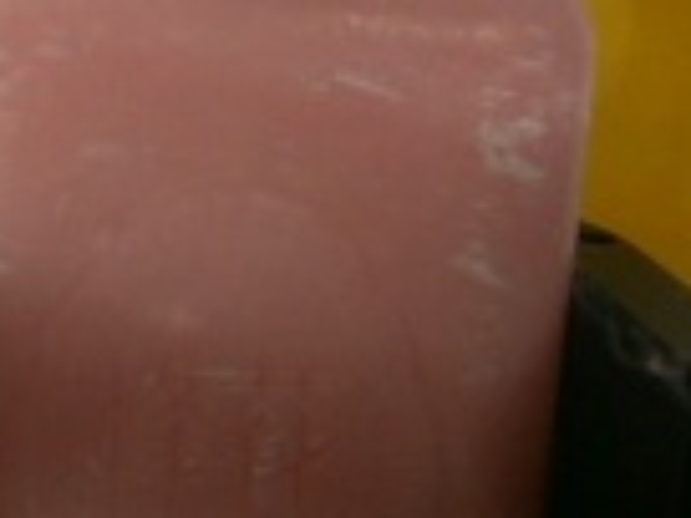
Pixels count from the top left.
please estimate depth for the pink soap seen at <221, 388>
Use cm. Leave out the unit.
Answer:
6.6
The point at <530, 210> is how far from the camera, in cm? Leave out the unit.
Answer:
7.1
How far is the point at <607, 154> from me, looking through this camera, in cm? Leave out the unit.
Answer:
12.8
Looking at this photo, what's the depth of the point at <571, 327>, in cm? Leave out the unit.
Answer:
8.1
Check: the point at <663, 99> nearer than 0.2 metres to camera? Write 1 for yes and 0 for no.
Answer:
1
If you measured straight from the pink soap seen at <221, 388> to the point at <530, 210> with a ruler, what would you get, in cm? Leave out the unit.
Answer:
2.2
